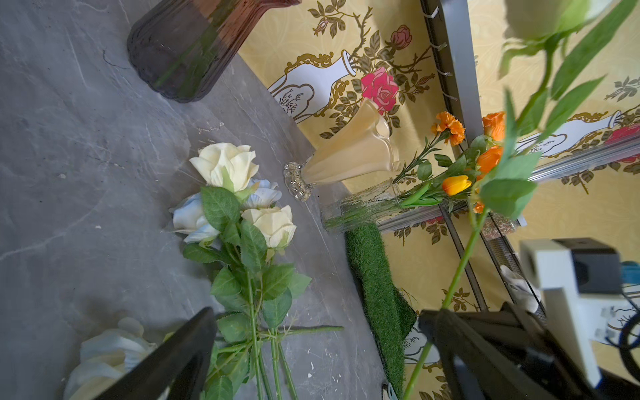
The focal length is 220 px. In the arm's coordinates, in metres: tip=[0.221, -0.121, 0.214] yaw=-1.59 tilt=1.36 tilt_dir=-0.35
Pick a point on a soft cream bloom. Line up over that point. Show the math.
Soft cream bloom: at (272, 220)
Going straight down, the gripper lands at: (111, 358)
Gap right in the picture ≈ 0.078 m
Gap up in the picture ≈ 0.145 m
Picture right, in the arm's axes = (cos(yaw), sin(yaw)) = (cos(-1.59), sin(-1.59)) = (-0.019, -1.000)
Picture up, in the arm's axes = (-sin(yaw), cos(yaw)) = (1.000, -0.019)
Move = gap right · picture right + gap up · picture up = 0.078 · (-0.019, -1.000) + 0.145 · (1.000, -0.019) = (0.144, -0.081) m
Target = tip + move = (0.221, -0.121) + (0.144, -0.081) = (0.365, -0.202) m
Length of the move = √(0.144² + (-0.081)²) = 0.165 m
Already lined up (within 0.02 m)? 0.165 ≥ 0.02, so no
